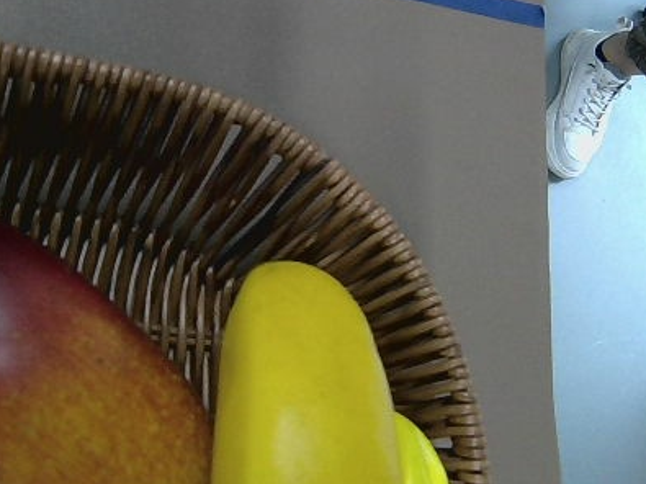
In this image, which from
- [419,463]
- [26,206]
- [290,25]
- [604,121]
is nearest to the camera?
[419,463]

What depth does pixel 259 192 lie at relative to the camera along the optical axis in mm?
224

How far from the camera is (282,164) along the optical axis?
0.724ft

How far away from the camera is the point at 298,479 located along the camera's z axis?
14.3 cm

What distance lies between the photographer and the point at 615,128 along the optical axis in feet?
4.29

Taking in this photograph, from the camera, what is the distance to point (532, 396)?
288mm

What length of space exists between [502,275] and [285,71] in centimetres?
11.2

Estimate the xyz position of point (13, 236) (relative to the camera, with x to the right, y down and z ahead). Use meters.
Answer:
(-0.074, -0.001, 0.177)

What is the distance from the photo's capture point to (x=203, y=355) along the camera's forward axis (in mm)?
236

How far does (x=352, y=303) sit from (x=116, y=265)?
0.08 metres

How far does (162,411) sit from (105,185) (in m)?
0.08

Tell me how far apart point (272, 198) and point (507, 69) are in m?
0.13

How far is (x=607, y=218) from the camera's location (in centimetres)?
127.7

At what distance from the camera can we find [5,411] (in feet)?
0.51

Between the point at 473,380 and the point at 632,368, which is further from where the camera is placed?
the point at 632,368

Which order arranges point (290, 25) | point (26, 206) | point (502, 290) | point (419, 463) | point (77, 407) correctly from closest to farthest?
point (77, 407) < point (419, 463) < point (26, 206) < point (290, 25) < point (502, 290)

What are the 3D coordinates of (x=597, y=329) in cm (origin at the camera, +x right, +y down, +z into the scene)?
(43.6, 13.7, 124.3)

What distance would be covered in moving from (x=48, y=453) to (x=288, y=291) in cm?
6.2

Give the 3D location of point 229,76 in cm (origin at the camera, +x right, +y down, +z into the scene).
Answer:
(-3.2, -5.7, 25.5)

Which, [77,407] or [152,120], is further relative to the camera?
[152,120]

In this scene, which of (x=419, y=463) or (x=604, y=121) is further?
(x=604, y=121)

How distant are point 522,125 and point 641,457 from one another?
110.6 centimetres

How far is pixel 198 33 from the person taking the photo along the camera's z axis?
0.828ft
